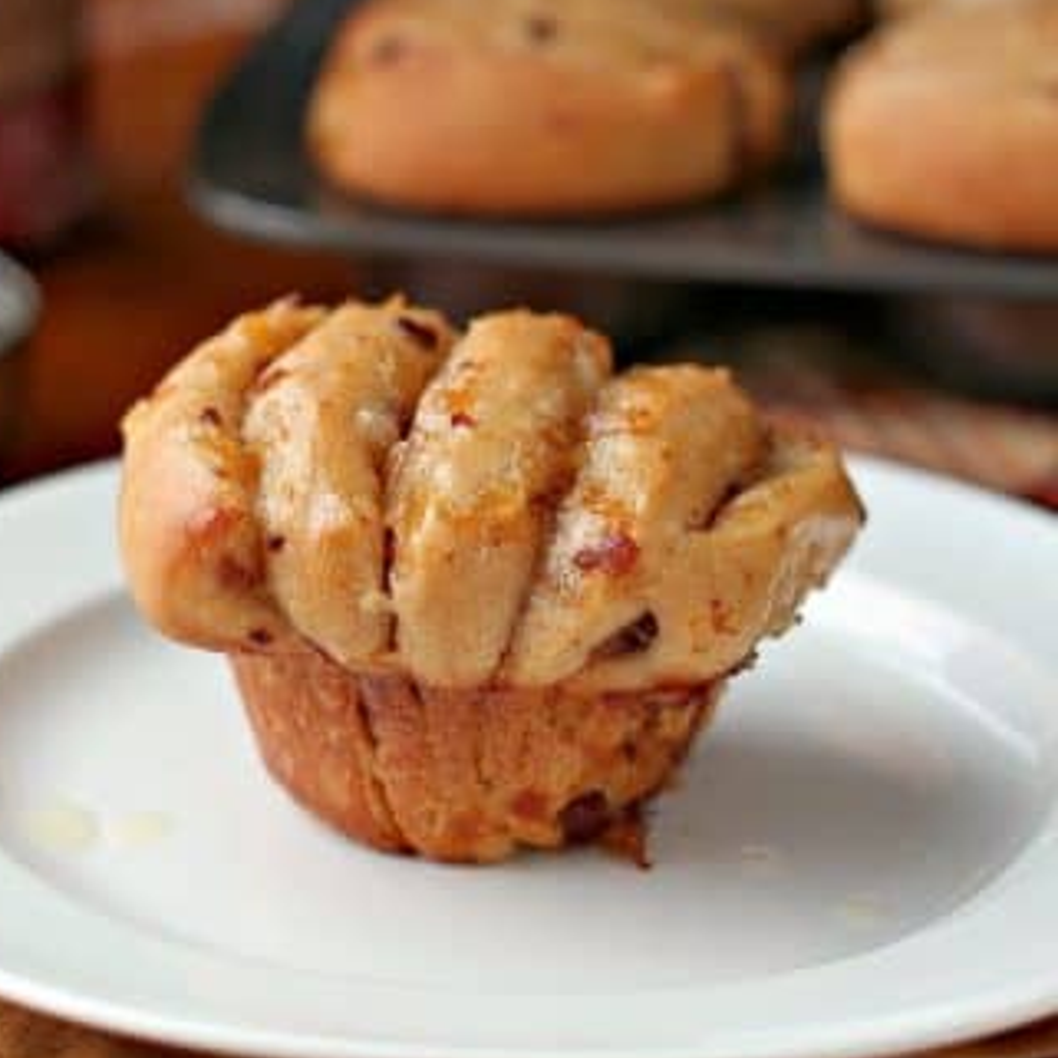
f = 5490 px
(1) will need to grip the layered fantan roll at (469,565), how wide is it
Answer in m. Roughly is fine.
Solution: approximately 0.09m
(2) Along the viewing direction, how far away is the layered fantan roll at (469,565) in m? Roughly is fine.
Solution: approximately 0.71m
